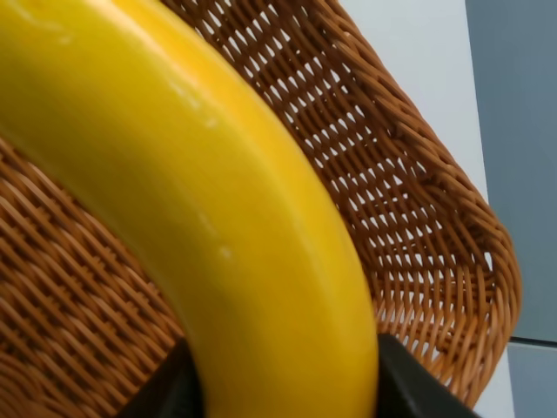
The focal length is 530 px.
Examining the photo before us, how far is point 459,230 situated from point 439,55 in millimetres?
155

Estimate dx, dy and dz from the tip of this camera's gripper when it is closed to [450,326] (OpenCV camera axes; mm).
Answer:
(71, 21, 110)

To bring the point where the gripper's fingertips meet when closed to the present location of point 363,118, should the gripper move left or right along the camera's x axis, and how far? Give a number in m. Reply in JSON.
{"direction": "right", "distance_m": 0.032}

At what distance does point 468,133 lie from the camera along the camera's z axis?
13.84 inches

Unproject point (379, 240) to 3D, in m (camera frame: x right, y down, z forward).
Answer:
(0.049, 0.015, 0.261)

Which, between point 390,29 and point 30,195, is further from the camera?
point 390,29

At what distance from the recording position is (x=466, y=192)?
0.716ft

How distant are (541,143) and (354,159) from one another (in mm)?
277

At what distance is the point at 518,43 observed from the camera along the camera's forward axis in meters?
0.46

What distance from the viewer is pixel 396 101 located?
0.686 feet

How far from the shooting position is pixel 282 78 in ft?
0.77

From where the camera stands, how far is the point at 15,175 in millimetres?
196

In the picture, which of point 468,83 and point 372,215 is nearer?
point 372,215

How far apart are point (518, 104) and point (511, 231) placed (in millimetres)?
109

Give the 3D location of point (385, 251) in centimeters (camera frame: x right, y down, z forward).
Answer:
(5.2, 2.0, 26.1)

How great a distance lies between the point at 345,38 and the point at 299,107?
0.04 metres

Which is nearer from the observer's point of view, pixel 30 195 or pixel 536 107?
pixel 30 195

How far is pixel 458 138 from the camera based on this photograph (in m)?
0.34

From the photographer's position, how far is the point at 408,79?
0.32 meters

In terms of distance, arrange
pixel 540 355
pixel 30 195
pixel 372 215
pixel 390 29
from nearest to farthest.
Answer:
pixel 30 195
pixel 372 215
pixel 390 29
pixel 540 355

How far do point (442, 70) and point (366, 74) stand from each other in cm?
15.7

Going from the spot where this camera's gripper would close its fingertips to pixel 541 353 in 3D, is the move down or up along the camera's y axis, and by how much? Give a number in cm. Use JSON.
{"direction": "down", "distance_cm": 8.8}

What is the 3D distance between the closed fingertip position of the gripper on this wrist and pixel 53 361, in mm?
116

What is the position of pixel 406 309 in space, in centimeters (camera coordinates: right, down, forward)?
(6.0, 4.7, 25.2)

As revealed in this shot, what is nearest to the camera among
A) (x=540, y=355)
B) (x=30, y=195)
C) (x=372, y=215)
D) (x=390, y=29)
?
(x=30, y=195)

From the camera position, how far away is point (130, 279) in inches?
8.40

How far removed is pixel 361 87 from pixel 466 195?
62 millimetres
